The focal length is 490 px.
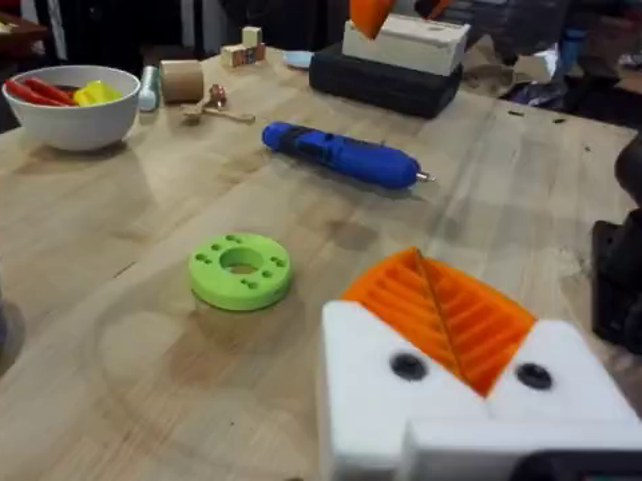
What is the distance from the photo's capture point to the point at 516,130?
31.49 inches

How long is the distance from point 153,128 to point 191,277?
346 mm

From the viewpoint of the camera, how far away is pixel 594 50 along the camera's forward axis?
1675 millimetres

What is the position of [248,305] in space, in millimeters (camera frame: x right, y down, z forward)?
(-59, 52, 389)

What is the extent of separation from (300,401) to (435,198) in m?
0.336

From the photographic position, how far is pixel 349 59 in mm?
824

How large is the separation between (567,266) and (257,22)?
1.413 meters

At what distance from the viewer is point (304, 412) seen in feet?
1.071

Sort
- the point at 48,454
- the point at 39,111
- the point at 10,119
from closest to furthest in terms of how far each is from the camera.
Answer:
1. the point at 48,454
2. the point at 39,111
3. the point at 10,119

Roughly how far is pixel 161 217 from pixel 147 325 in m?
0.154

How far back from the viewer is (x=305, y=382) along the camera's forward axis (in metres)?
0.346

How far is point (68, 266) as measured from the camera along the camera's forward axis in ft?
1.369

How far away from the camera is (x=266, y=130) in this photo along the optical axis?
628 mm

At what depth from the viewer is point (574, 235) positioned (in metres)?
0.553

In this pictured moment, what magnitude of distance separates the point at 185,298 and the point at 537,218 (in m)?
0.408

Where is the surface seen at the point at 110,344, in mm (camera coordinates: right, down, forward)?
(-156, 77, 354)

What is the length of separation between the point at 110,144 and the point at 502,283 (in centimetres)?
49.1

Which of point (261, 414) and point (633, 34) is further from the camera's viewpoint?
point (633, 34)

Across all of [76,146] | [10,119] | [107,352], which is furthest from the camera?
[10,119]

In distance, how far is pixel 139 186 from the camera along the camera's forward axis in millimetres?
538

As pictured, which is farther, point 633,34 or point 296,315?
point 633,34

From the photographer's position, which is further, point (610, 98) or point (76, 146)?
point (610, 98)

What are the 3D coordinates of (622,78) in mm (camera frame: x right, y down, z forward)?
(934, -504, 1560)
